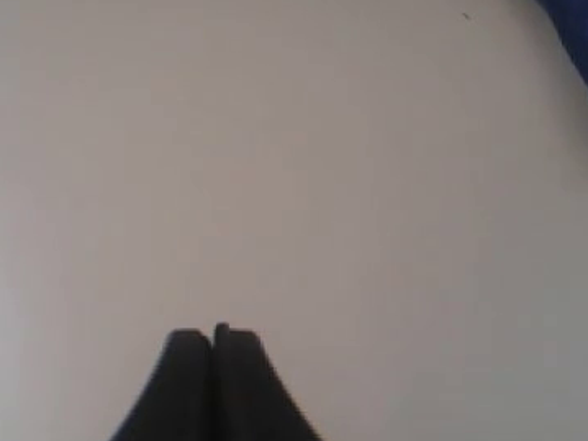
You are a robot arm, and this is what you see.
depth at the point at x=516, y=300 - 26.6 centimeters
camera depth of the point at x=387, y=266 - 27.6 centimeters
depth separation the point at x=541, y=364 to the point at x=33, y=45 - 12.5 centimeters
the point at x=413, y=133 distance from lens - 32.6 centimeters
depth reading for the point at x=500, y=33 - 37.6 centimeters
